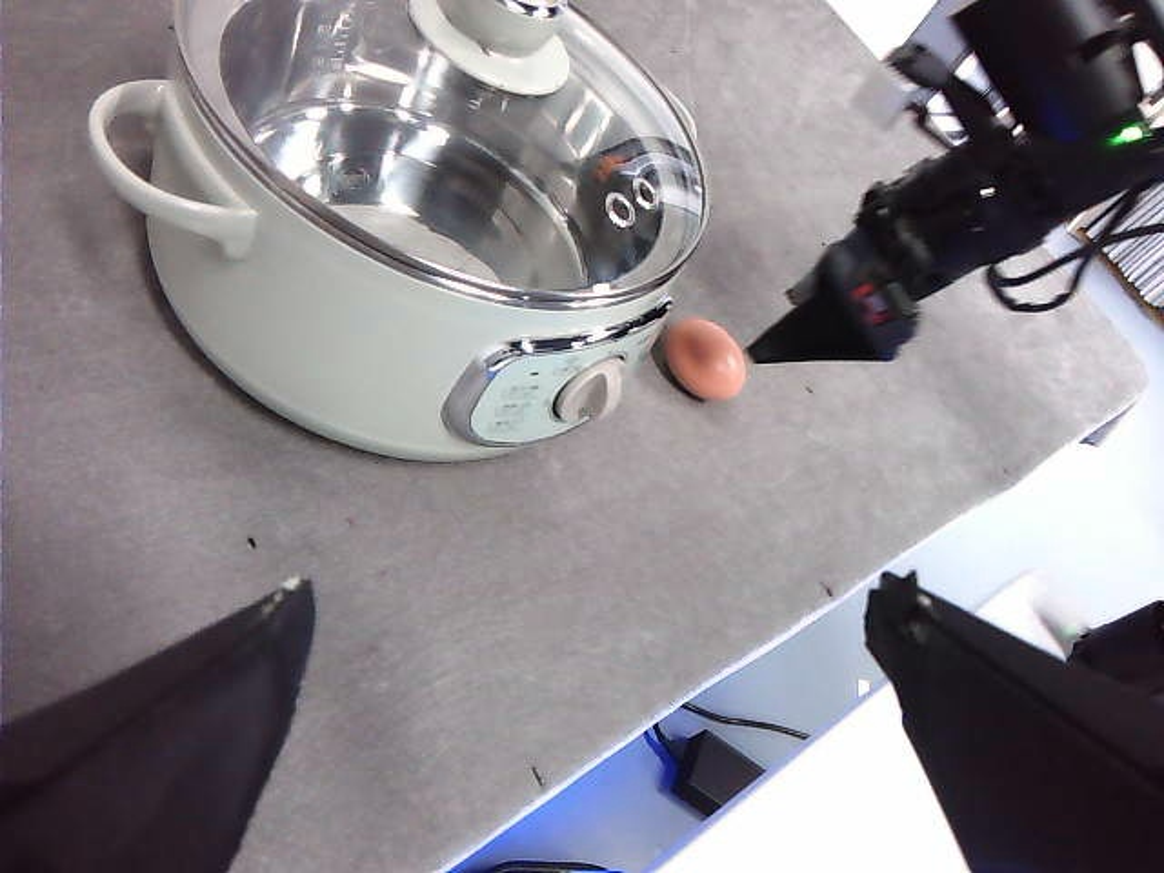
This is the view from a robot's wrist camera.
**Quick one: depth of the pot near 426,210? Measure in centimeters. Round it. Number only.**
49

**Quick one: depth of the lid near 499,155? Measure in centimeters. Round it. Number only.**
47

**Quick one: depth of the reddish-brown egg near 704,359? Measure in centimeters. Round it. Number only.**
52

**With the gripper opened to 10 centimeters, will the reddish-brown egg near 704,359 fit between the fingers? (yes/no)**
yes

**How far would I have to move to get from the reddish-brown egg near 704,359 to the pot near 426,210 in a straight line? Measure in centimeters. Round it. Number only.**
19

